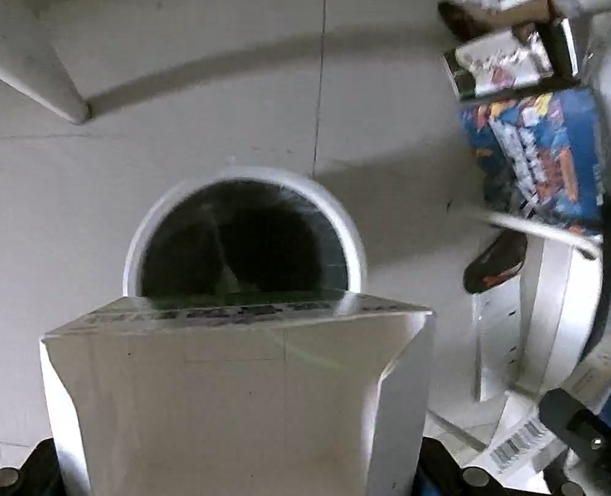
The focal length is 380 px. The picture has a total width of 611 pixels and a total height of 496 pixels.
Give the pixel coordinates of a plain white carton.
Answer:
[236,451]

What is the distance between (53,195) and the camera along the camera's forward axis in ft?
1.71

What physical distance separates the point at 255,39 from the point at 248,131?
0.18m

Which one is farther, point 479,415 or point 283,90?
point 479,415

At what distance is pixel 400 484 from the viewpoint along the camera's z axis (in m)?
0.08

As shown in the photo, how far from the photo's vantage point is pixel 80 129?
0.53 metres

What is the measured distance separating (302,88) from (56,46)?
452 mm

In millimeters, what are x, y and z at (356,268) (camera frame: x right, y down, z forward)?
(56, 21, 409)

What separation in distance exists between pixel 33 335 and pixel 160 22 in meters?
0.61

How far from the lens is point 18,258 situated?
0.51m

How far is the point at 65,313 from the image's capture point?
0.54 metres

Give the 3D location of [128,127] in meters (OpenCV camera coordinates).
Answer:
(-0.283, -0.210, 0.554)

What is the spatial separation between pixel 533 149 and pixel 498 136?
3.77 inches

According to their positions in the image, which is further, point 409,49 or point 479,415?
point 479,415

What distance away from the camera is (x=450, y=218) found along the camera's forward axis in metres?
0.79

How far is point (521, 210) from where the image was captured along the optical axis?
719mm

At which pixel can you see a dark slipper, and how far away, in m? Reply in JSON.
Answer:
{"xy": [495, 262], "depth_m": 0.832}

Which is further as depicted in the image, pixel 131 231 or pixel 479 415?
pixel 479 415

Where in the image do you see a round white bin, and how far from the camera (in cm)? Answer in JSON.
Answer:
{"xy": [138, 249], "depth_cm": 33.9}

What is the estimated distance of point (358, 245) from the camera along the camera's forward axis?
40.5cm
